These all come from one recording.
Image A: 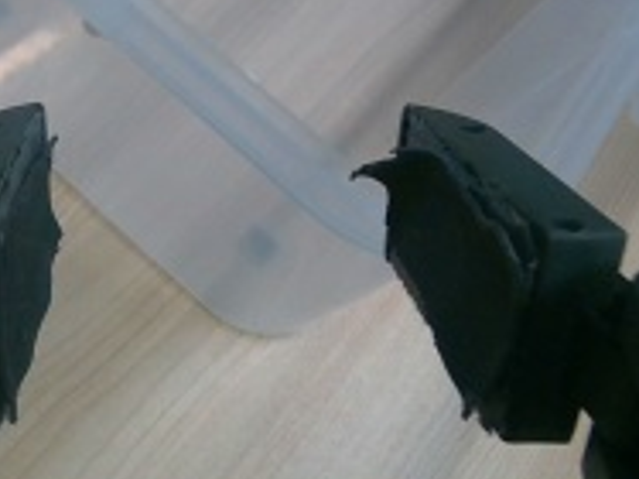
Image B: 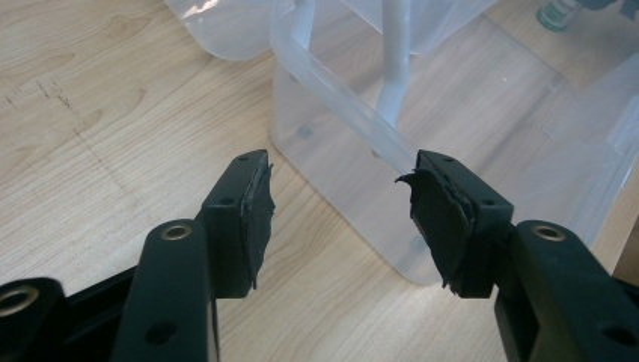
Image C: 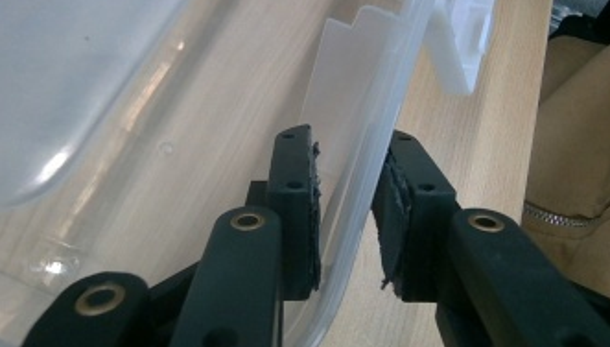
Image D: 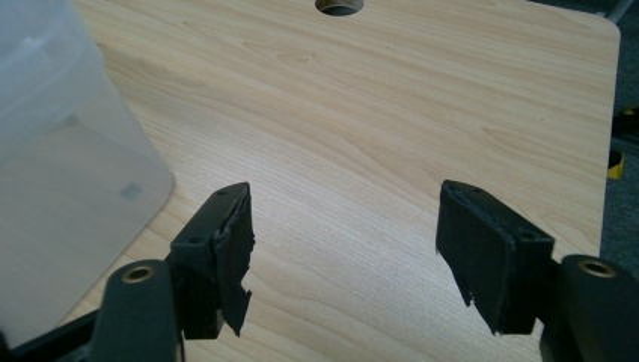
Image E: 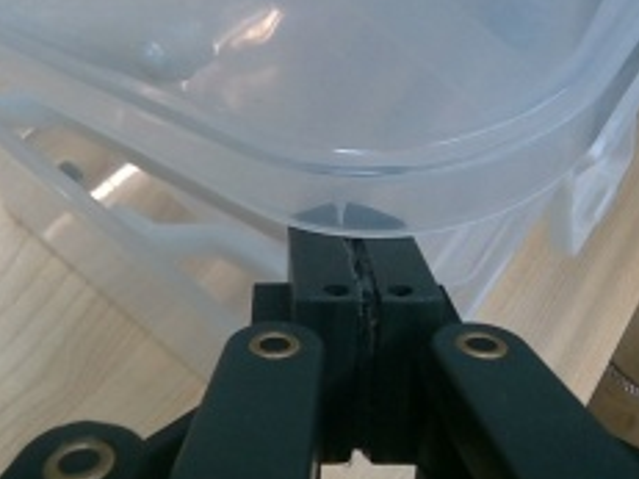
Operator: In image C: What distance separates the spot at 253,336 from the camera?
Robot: 5.4 centimetres
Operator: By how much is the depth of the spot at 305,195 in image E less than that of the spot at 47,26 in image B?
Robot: 13.6 centimetres
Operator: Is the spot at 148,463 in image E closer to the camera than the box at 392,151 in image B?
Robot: yes
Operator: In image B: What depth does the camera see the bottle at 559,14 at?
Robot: 40.1 centimetres
